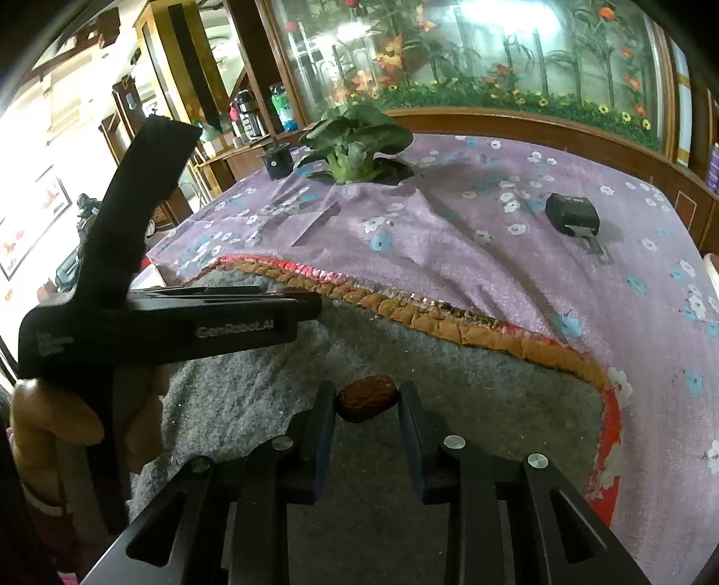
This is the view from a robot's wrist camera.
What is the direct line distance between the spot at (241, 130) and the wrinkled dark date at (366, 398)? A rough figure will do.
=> 200 centimetres.
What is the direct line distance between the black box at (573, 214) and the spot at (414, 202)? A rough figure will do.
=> 16 centimetres.
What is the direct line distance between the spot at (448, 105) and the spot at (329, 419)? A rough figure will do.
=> 129 centimetres.
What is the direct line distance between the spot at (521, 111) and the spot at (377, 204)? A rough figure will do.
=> 103 centimetres.
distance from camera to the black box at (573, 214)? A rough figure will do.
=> 19 centimetres.
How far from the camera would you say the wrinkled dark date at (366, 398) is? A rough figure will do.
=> 11 centimetres.
